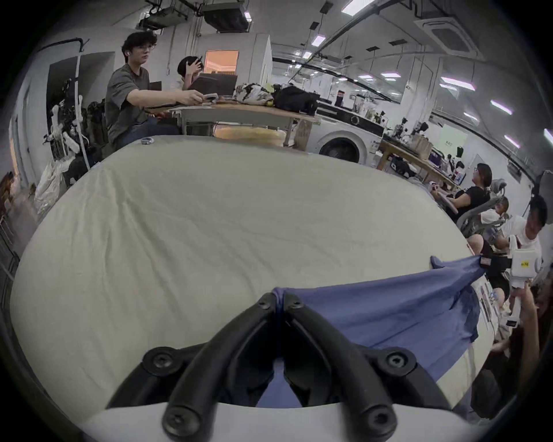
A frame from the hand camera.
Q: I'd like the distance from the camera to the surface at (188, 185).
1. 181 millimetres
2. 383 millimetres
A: 2. 383 millimetres
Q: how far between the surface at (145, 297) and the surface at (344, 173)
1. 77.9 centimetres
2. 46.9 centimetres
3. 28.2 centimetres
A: 1. 77.9 centimetres
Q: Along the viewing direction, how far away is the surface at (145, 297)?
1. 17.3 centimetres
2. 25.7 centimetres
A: 1. 17.3 centimetres
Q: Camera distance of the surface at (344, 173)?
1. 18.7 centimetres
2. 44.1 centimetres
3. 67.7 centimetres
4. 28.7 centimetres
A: 3. 67.7 centimetres
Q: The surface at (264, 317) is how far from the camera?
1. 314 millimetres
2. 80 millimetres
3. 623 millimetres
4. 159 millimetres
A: 2. 80 millimetres
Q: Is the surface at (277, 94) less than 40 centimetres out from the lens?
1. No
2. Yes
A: 1. No
